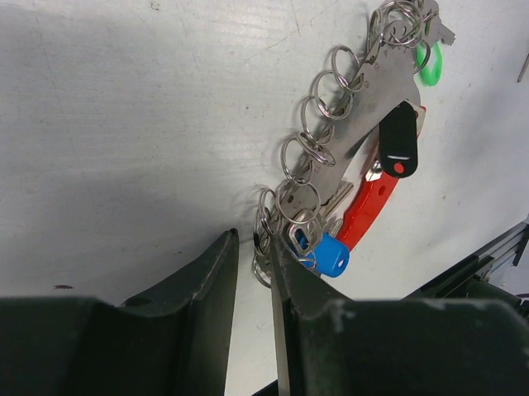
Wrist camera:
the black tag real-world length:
4 cm
